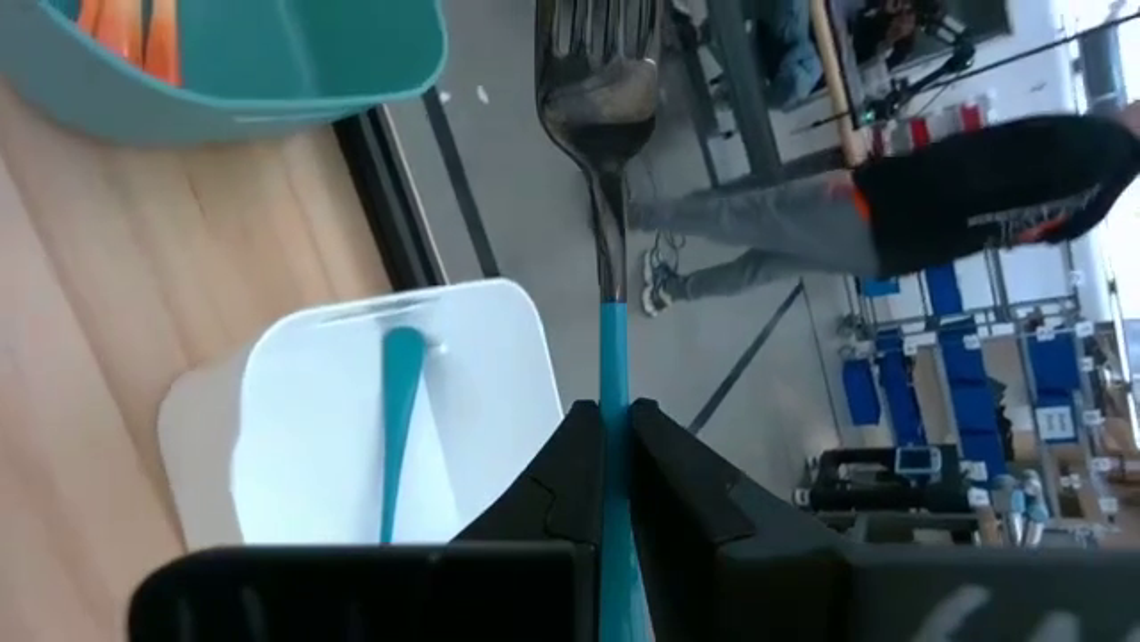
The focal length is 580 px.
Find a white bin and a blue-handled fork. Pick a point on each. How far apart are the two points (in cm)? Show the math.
White bin: at (321, 411), depth: about 25.4 cm
Blue-handled fork: at (599, 107), depth: about 11.1 cm
Difference in the image plane: about 14.0 cm
Depth difference = 25.4 - 11.1 = 14.3 cm
Straight-line distance = sqrt(difference in the image plane^2 + depth difference^2) = sqrt(14.0^2 + 14.3^2) = 20.0 cm
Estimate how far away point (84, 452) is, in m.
0.187
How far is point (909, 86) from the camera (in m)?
2.603
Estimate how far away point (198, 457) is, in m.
0.176
